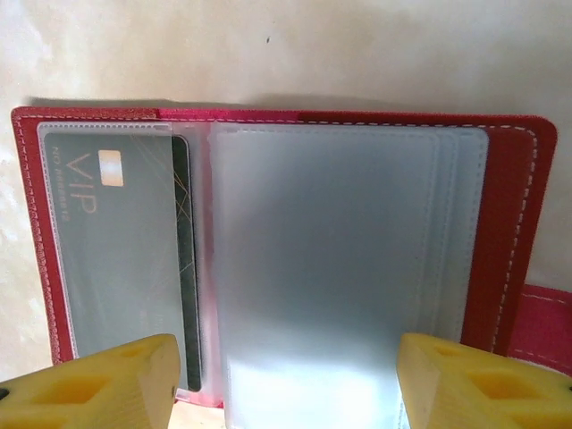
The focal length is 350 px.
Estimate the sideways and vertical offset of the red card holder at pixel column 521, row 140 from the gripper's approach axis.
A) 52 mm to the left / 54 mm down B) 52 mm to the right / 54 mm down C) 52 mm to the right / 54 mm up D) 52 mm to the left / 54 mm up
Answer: C
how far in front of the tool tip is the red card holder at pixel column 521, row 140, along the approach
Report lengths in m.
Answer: 0.009 m
